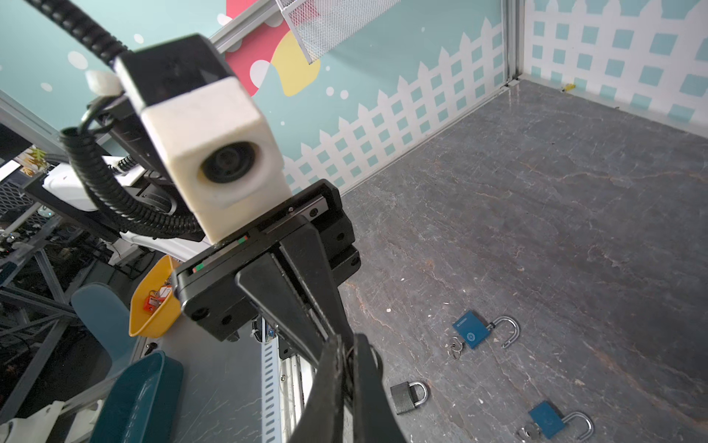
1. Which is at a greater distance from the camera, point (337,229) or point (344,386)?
point (337,229)
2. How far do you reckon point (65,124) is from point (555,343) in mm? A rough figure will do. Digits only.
938
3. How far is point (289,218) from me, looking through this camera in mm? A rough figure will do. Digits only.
142
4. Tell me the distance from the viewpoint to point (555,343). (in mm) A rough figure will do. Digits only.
321
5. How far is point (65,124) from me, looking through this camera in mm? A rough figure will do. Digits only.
513
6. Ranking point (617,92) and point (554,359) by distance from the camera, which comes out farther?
point (617,92)
